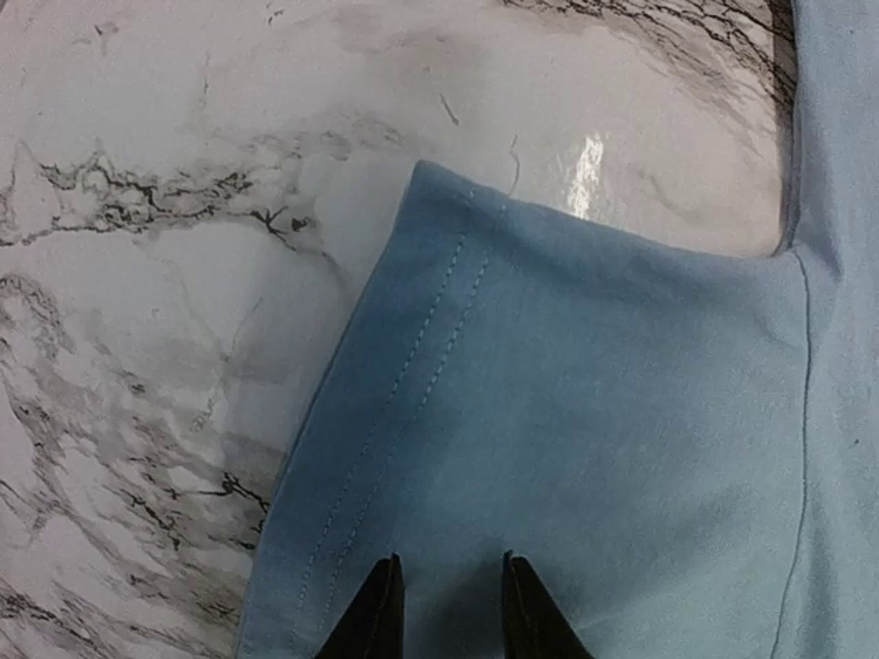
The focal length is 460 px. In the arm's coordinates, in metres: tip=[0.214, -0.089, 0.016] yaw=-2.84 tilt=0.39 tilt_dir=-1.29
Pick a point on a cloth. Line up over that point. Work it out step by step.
Cloth: at (611, 405)
Going straight down, the gripper lands at: (452, 561)
Error right in the image: about 0.038 m
Error up in the image: about 0.036 m
Image right, in the arm's axes = (cos(yaw), sin(yaw)) = (cos(-2.84), sin(-2.84)) = (-0.955, -0.297)
Image up, in the arm's axes = (-sin(yaw), cos(yaw)) = (0.297, -0.955)
Move = error right * image right + error up * image up = 0.038 * (-0.955, -0.297) + 0.036 * (0.297, -0.955) = (-0.026, -0.046) m
Goal = tip + move = (0.214, -0.089) + (-0.026, -0.046) = (0.188, -0.135) m
Distance to move = sqrt((-0.026)^2 + (-0.046)^2) = 0.053 m
Lined up before moving (within 0.02 m)? 0.053 >= 0.02, so no
